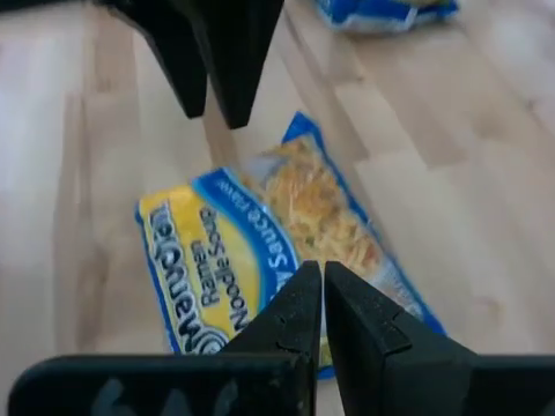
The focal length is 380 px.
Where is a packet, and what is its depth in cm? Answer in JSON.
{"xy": [269, 214], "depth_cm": 18.6}
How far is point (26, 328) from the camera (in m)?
0.194
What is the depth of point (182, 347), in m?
0.157
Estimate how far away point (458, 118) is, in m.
0.256
